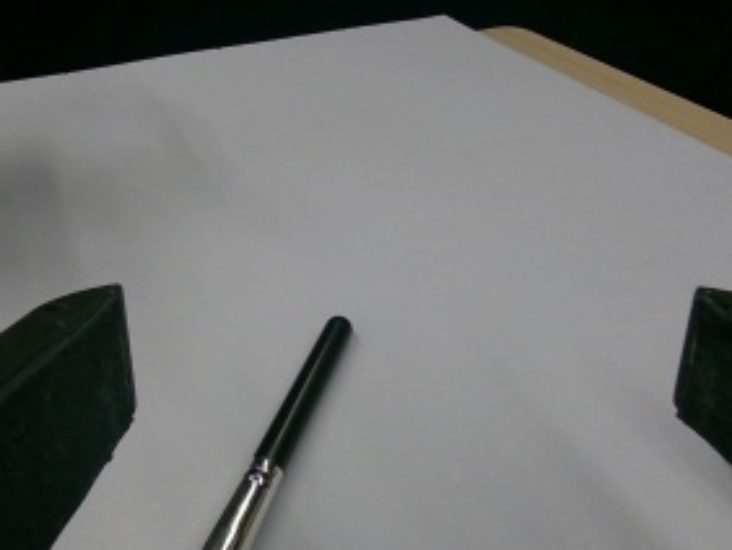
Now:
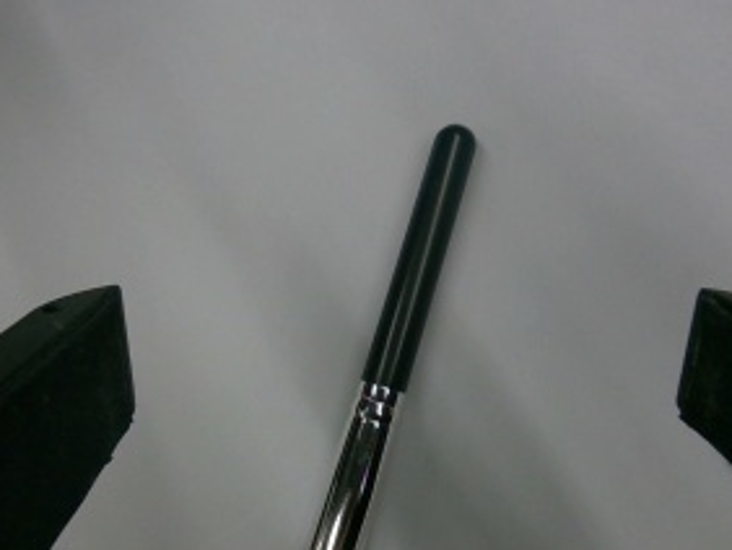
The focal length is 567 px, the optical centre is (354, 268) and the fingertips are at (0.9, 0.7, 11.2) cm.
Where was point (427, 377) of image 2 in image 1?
[302, 471]
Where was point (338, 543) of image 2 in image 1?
out of view
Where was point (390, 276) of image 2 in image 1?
[283, 397]
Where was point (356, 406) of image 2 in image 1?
[246, 473]
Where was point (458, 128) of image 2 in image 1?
[340, 318]
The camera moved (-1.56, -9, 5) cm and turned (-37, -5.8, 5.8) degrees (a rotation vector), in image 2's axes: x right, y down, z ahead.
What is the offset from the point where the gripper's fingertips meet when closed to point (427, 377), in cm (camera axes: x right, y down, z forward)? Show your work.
Same point in image 1: (302, 471)
Lens distortion: small
Without the rotation = (302, 471) rotated by (37, 5.8, -5.8) degrees = (363, 93)
Parallax in y = 93 - 377 = -284 px
Pixels from centre = 93 - 268 = -175 px
Depth = (focal length × move down - pixels from centre × move ahead) / parallax = (567 × (-9) - (-175) × 5) / (-284) = (-5103 - (-875)) / (-284) = -4228 / (-284) = 14.9 cm
Right of the camera = (x - centre x) × depth / focal length = (427 - 354) × 14.9 / 567 = 1.9 cm
Down from the camera = (y - centre y) × depth / focal length = (377 - 268) × 14.9 / 567 = 2.9 cm
From the fingertips = (right, down, depth) - fingertips = (1.9, 2.9, 14.9) - (0.9, 0.7, 11.2) = (1.0, 2.2, 3.7) cm
Between the fingers? no
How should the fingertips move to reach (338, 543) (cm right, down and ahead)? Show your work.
Same point in image 1: out of view, so can't triangulate
Estimated depth ≈ 13.4 cm
Right of the camera = (x - centre x) × depth / focal length = (338 - 354) × 13.4 / 567 = -0.4 cm
Down from the camera = (y - centre y) × depth / focal length = (543 - 268) × 13.4 / 567 = 6.5 cm
From the fingertips = (right, down, depth) - fingertips = (-0.4, 6.5, 13.4) - (0.9, 0.7, 11.2) = (-1.3, 5.8, 2.2) cm
Between the fingers? no
